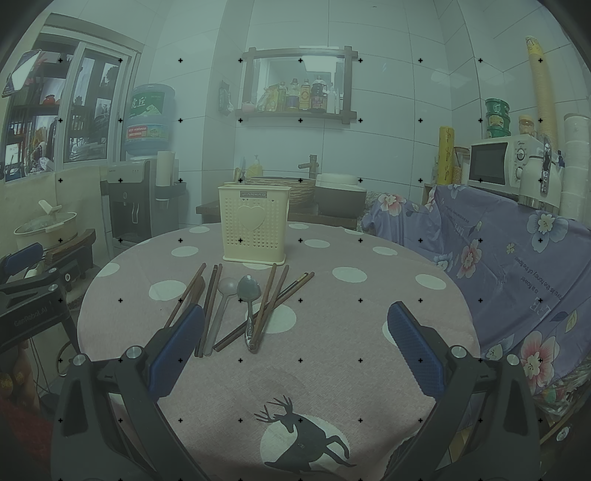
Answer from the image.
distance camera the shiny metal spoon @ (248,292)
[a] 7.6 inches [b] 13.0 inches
[b] 13.0 inches
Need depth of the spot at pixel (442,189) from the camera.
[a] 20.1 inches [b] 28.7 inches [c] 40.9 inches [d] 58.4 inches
[c] 40.9 inches
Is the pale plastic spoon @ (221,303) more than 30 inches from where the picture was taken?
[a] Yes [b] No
[b] No
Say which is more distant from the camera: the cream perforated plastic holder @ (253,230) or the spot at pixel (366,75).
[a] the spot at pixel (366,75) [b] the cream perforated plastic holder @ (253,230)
[a] the spot at pixel (366,75)
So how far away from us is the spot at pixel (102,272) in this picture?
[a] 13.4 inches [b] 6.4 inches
[a] 13.4 inches
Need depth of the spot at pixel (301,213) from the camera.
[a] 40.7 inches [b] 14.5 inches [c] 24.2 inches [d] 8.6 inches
[a] 40.7 inches
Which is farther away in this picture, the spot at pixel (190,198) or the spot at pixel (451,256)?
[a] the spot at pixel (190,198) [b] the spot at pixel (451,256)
[a] the spot at pixel (190,198)
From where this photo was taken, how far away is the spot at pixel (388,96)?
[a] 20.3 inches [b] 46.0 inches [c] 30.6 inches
[b] 46.0 inches
